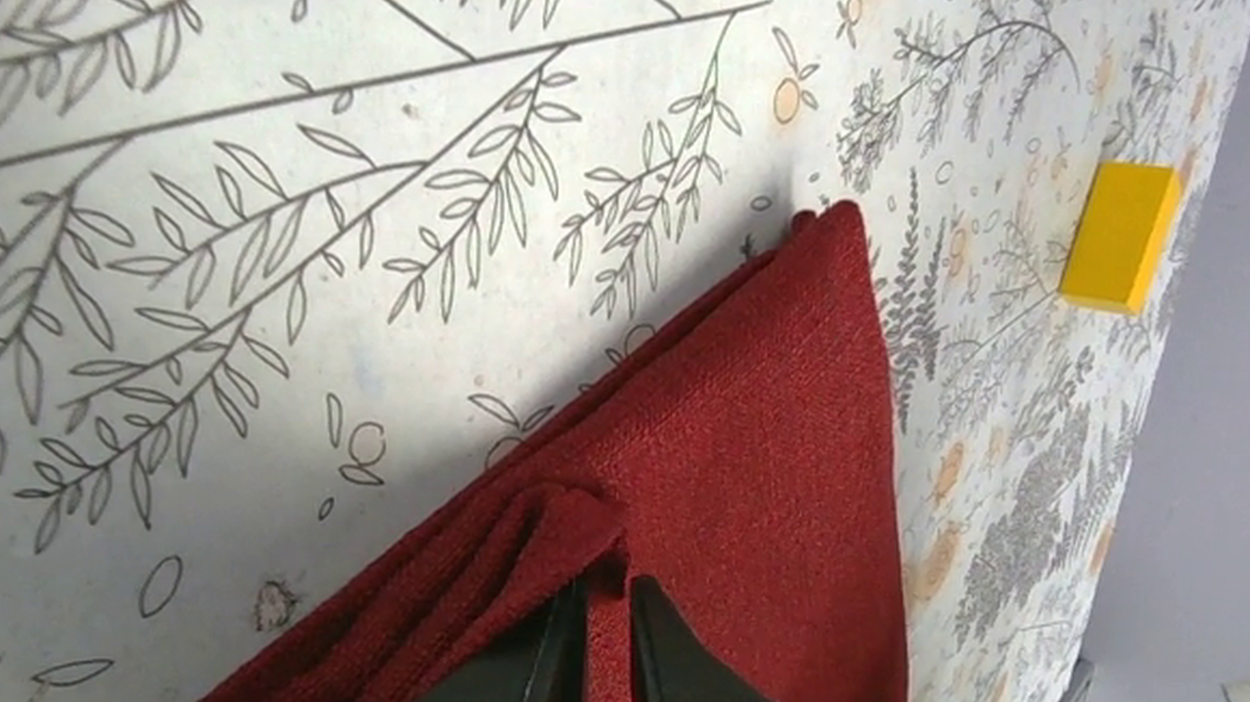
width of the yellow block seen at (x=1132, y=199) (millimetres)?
30 mm
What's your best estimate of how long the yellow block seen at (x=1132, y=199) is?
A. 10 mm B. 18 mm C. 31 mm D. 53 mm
D. 53 mm
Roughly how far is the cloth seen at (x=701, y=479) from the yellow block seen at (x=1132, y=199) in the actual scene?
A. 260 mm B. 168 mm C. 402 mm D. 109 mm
A. 260 mm
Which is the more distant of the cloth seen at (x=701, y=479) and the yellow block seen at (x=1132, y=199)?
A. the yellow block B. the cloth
A. the yellow block
